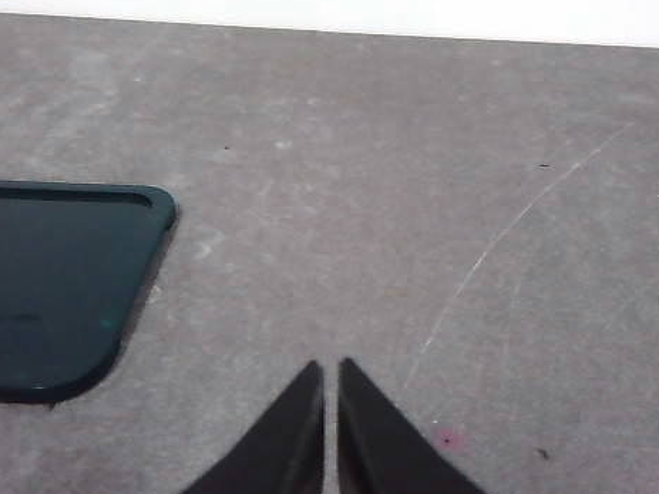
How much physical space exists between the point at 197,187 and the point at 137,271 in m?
0.10

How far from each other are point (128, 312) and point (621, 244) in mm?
274

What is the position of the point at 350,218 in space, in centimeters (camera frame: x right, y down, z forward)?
(1.3, -1.7, 38.4)

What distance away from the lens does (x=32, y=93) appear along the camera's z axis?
0.51 metres

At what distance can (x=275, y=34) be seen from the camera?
66.4 centimetres

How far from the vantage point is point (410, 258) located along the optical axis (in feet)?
1.16

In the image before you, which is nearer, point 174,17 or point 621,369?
point 621,369

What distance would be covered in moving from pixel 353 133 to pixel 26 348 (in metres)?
0.28

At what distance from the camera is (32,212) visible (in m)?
0.37

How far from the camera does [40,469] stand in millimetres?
236

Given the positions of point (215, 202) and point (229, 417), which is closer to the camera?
point (229, 417)

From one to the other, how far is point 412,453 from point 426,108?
1.525 feet

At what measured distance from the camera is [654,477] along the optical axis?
0.802 ft

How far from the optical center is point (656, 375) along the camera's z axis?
11.37 inches

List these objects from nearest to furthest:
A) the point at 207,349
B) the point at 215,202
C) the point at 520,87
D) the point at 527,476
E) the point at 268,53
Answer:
1. the point at 527,476
2. the point at 207,349
3. the point at 215,202
4. the point at 520,87
5. the point at 268,53

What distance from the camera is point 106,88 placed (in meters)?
0.53

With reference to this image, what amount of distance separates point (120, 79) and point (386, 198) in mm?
283

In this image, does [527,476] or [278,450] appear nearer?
[278,450]

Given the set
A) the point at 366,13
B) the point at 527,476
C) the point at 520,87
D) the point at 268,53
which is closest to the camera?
the point at 527,476

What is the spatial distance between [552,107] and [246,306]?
0.35m

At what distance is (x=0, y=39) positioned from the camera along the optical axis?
0.61 metres

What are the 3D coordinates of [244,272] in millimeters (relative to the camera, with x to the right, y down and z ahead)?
(-45, 13, 335)

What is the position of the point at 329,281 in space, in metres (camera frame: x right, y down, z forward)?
(0.000, 0.018, 0.333)
